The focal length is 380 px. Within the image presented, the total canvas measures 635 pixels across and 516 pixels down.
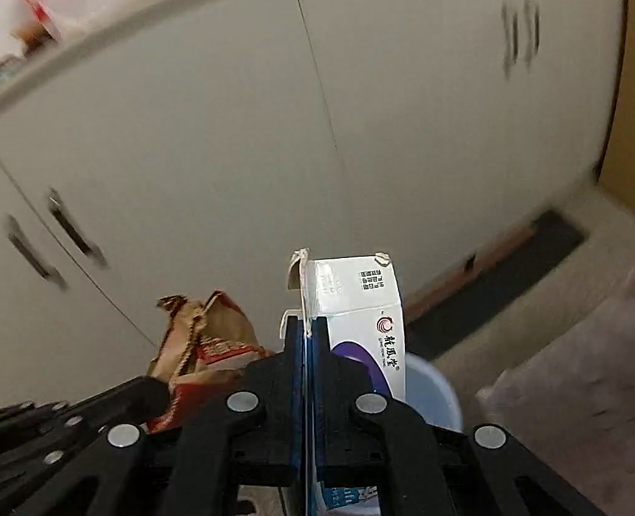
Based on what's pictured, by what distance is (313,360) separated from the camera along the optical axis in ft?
0.319

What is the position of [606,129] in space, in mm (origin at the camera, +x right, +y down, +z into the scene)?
(866, -363, 842)

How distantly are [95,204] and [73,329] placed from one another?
0.222m

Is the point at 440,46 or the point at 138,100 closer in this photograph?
the point at 138,100

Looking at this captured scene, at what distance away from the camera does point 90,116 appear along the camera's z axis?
0.326 m

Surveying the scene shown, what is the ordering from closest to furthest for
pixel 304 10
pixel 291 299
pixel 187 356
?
pixel 187 356 < pixel 304 10 < pixel 291 299

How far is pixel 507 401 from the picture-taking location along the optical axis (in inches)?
13.67

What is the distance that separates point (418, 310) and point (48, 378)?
78.3 cm

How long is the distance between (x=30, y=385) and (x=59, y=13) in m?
0.595

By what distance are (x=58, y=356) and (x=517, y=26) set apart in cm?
93.0

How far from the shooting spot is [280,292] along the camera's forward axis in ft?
2.065

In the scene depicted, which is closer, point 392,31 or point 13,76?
point 13,76

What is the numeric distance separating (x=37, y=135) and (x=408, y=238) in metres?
0.611

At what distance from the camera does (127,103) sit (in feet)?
1.105

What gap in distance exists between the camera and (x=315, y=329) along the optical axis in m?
0.111

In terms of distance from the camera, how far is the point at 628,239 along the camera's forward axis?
0.816 meters

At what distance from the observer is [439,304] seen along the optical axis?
874 millimetres

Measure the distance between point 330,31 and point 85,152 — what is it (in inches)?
12.20

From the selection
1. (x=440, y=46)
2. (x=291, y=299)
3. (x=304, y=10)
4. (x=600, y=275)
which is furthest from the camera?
(x=600, y=275)

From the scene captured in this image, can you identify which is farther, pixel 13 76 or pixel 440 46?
pixel 440 46

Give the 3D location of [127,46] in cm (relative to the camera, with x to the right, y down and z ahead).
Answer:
(-18.8, -20.7, 30.0)

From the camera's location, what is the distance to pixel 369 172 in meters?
0.549

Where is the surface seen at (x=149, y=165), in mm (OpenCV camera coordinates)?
(-190, -103, 393)
